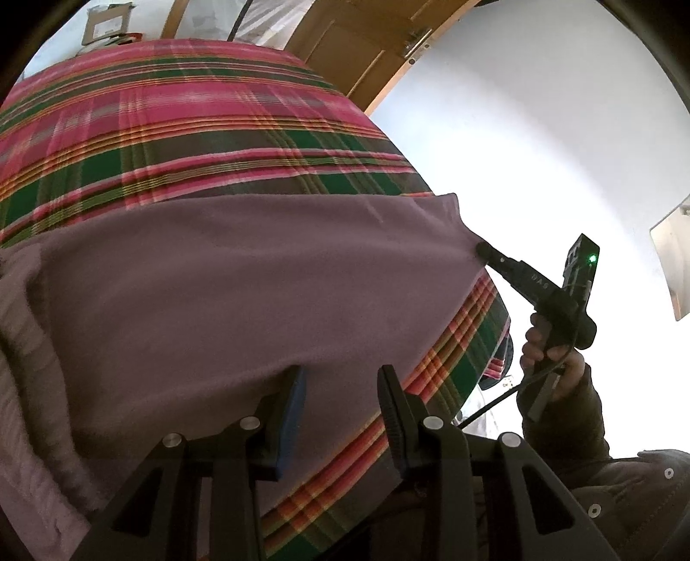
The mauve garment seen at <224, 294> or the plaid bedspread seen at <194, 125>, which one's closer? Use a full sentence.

The plaid bedspread seen at <194, 125> and the mauve garment seen at <224, 294> differ in depth, and the closer of them is the mauve garment.

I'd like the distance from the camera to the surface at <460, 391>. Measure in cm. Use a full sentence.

Measured from the camera, the surface at <460, 391> is 20.6 cm away.

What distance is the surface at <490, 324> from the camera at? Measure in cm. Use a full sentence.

The depth of the surface at <490, 324> is 28.2 cm.

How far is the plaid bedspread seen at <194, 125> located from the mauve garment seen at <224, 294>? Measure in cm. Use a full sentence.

A string stretched from the plaid bedspread seen at <194, 125> to the mauve garment seen at <224, 294> would measure 17.6 cm.

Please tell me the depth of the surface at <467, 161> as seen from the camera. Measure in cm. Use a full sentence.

The camera sees the surface at <467, 161> at a depth of 93.6 cm.

